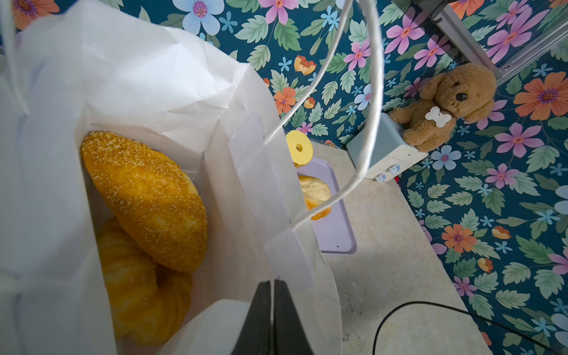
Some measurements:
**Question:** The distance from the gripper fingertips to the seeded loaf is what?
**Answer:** It's 15.1 centimetres.

